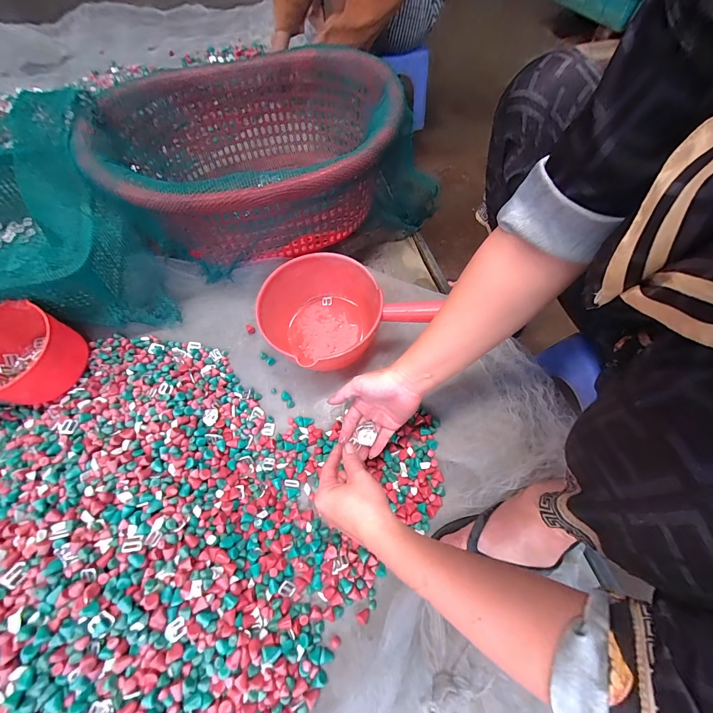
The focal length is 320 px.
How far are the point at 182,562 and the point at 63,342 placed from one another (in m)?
0.373

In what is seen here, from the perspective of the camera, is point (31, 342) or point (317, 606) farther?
point (31, 342)

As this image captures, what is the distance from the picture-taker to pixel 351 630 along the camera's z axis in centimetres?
39.7

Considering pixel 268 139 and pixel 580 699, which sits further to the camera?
pixel 268 139

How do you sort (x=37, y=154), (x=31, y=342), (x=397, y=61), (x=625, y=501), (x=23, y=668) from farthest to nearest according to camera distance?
(x=397, y=61)
(x=37, y=154)
(x=31, y=342)
(x=23, y=668)
(x=625, y=501)

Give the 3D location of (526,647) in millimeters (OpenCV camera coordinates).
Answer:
(118, 203, 222)

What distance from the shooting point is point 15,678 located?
1.024ft

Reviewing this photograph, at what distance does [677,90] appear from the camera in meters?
0.165

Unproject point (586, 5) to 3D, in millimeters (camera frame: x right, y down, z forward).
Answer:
(995, -1516, 1376)

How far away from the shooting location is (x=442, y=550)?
0.286m

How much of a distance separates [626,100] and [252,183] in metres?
0.434

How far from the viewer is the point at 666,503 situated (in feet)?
0.507

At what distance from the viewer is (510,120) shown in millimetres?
373

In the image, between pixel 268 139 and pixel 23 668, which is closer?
pixel 23 668

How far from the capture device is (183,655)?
13.57 inches

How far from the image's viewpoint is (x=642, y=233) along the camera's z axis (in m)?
0.176

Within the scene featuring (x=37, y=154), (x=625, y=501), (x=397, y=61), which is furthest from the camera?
(x=397, y=61)

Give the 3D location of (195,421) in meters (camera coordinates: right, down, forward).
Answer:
(-0.243, 0.099, 0.481)

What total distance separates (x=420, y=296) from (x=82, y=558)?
58.8cm

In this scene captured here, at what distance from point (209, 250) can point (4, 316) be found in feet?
1.027

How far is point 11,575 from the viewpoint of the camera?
346 millimetres

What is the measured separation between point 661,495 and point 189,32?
162.7cm

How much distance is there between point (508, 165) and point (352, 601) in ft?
1.916
